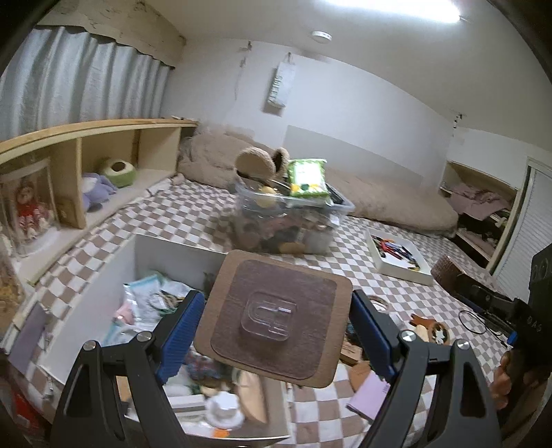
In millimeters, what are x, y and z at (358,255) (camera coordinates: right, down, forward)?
(327, 75, 766)

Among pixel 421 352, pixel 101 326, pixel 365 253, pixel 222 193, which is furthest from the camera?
pixel 222 193

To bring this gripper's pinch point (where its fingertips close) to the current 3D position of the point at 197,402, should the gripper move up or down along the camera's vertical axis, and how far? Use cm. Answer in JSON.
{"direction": "down", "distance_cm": 14.7}

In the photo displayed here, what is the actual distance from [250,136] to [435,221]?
52.73 inches

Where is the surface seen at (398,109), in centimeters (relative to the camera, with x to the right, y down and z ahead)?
(91.1, -93.0, 114.6)

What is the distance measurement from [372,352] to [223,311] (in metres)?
0.075

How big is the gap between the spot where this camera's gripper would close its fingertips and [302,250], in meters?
0.580

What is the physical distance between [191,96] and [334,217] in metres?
1.210

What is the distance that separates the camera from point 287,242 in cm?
67.1

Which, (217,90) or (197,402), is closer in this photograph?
(197,402)

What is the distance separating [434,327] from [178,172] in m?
1.255

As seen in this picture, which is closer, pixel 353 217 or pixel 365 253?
pixel 365 253

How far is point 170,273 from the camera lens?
0.382 m

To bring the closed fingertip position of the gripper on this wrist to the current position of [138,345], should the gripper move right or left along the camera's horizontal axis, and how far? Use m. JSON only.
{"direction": "left", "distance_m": 0.053}

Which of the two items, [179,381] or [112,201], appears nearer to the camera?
[179,381]

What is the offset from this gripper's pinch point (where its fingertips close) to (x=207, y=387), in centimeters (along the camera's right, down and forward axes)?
(-8.3, 15.5, 7.7)

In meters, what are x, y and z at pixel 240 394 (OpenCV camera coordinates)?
(-0.039, 0.190, 0.199)

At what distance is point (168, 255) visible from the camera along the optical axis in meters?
0.368

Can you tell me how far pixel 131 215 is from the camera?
1.898 feet

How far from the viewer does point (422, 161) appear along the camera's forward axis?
4.369ft

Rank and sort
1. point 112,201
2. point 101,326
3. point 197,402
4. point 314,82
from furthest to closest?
point 314,82 → point 112,201 → point 101,326 → point 197,402

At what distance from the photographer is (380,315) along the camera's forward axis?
0.274 feet

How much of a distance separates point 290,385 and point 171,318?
29.5 cm

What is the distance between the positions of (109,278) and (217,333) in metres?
0.277

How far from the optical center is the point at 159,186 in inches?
31.36

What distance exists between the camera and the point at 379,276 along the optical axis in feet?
2.188

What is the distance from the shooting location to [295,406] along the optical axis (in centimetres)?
24.6
